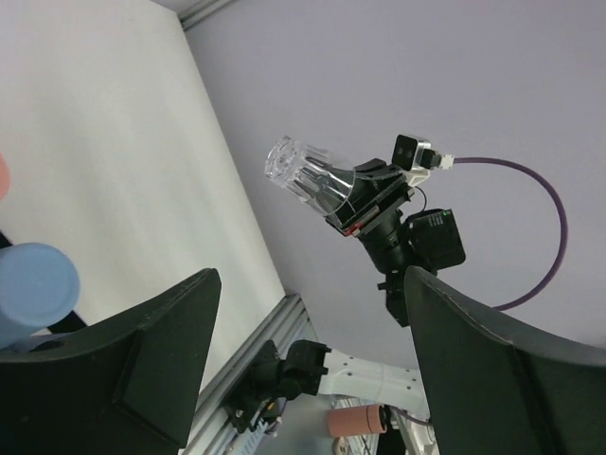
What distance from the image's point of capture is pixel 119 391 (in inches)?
2.90

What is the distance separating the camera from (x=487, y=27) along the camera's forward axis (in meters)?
0.71

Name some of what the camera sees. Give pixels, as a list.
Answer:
- glass [308,181]

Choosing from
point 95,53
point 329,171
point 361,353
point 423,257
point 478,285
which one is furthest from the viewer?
point 361,353

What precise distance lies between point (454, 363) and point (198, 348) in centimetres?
8.0

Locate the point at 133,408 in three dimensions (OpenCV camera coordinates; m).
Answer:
(-0.038, 0.039, 0.079)

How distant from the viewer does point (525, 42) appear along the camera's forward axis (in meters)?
0.70

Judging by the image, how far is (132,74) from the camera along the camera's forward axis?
2.095ft

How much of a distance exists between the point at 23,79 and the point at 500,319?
0.58 meters

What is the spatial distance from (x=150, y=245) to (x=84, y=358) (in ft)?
1.78

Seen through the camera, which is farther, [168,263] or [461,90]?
[461,90]

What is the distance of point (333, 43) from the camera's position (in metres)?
0.81

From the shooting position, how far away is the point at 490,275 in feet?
2.73

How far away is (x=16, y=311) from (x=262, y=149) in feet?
2.38

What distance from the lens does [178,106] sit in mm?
735

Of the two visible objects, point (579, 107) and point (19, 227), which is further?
point (579, 107)

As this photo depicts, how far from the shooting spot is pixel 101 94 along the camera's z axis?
1.845 ft

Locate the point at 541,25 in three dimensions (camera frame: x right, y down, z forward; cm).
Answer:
(43.9, -38.1, 68.8)
